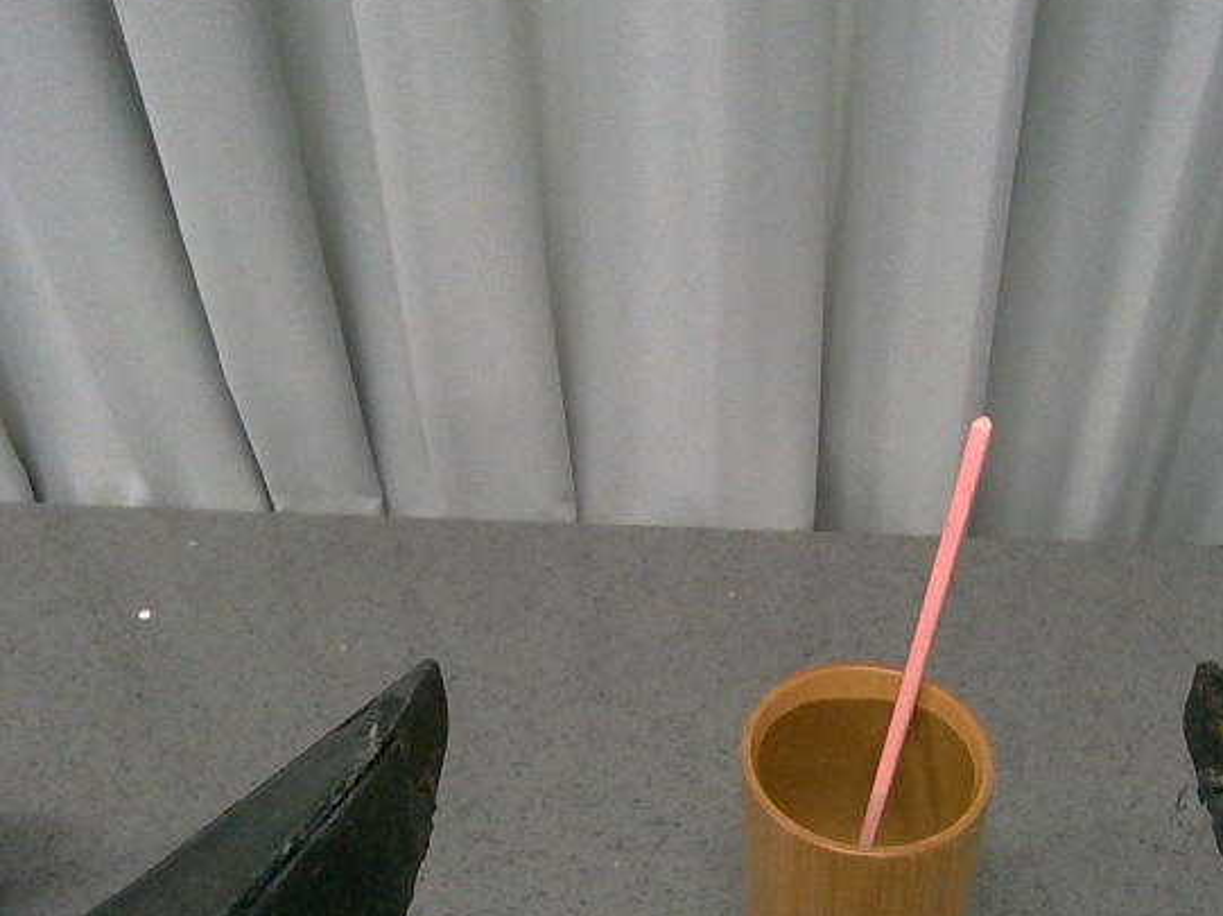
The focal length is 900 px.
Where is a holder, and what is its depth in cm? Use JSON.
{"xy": [862, 883], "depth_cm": 27.1}
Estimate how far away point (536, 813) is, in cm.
42.9
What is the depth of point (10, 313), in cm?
60.4
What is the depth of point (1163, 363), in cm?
60.2
